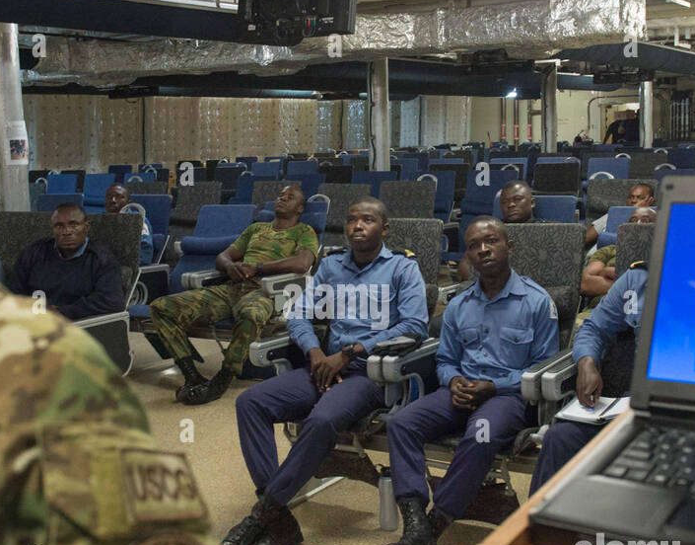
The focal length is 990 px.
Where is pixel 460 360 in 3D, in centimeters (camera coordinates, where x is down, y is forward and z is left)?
(29, 324, -37)

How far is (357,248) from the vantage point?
3.75 m

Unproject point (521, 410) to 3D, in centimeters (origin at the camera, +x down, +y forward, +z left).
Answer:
(41, 292, -51)

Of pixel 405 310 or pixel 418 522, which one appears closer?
pixel 418 522

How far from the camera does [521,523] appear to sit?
0.85 meters

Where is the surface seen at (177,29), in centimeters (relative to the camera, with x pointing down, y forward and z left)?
(-251, 1051, 176)

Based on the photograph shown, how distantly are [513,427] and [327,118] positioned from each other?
793 inches

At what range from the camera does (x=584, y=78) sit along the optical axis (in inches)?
878

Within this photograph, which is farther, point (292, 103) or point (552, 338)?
point (292, 103)

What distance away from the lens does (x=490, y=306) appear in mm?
3178

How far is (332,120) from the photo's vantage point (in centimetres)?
2269

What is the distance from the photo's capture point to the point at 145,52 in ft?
42.3

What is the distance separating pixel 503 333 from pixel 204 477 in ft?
4.40

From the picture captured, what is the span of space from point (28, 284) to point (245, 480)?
1912 mm

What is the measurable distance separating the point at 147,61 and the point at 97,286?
8572 mm

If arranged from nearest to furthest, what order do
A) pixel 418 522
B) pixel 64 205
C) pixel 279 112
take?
pixel 418 522
pixel 64 205
pixel 279 112

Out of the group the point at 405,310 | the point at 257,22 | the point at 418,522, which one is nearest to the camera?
the point at 418,522

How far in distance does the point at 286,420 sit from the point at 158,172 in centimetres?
1043

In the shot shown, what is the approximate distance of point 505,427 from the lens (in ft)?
9.30

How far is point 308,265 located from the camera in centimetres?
525

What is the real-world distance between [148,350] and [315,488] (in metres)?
2.97

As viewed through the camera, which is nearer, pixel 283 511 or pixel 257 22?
pixel 283 511

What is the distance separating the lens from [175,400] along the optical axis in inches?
196
